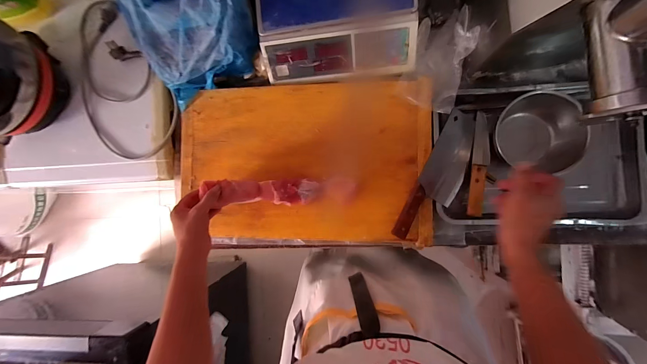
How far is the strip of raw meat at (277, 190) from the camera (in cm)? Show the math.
Edges: (198, 194), (356, 189)
Real span ≈ 34.6 cm
Span in the image = √((356 - 198)² + (194 - 189)²) = 158 px
Focal length ≈ 270 px
Depth = focal length × real span / span in the image = 270 × 34.6 / 158 = 59.1 cm
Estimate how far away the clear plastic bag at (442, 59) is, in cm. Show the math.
Edges: (464, 5), (425, 105)
Real span ≈ 22.5 cm
Span in the image = √((464 - 425)² + (105 - 5)²) = 107 px
Depth = focal length × real span / span in the image = 270 × 22.5 / 107 = 56.8 cm
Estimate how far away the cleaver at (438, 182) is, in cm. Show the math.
Edges: (466, 113), (403, 239)
Real span ≈ 29.9 cm
Span in the image = √((466 - 403)² + (239 - 113)²) = 141 px
Depth = focal length × real span / span in the image = 270 × 29.9 / 141 = 57.3 cm
